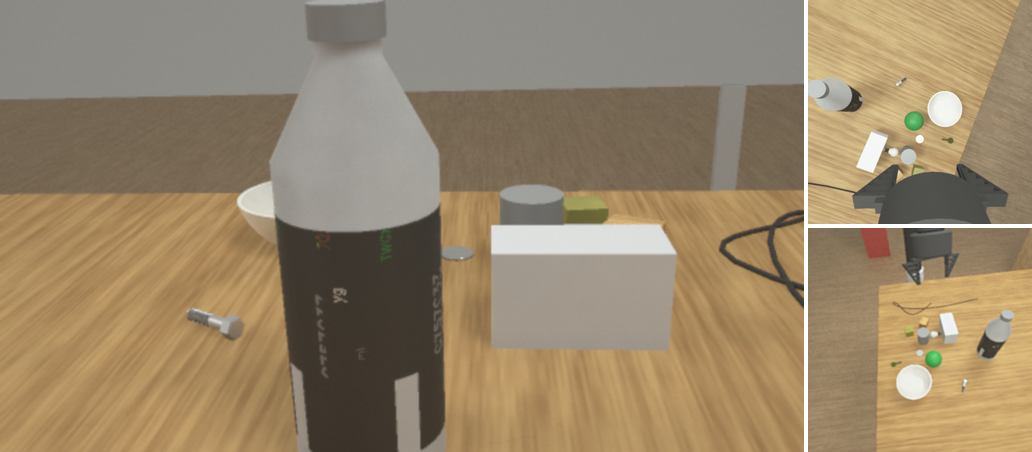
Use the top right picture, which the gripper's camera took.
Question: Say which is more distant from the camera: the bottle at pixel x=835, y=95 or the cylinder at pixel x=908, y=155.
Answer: the cylinder

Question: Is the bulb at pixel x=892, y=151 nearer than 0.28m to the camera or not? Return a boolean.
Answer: false

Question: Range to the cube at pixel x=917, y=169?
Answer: 0.431m

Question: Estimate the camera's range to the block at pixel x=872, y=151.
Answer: 0.387m

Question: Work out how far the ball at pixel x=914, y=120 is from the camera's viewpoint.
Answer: 0.406m

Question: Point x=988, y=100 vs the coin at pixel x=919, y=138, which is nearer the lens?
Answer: the coin at pixel x=919, y=138

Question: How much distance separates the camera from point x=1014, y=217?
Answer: 1.295m

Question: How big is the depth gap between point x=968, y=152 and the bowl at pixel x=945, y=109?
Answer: 0.772m

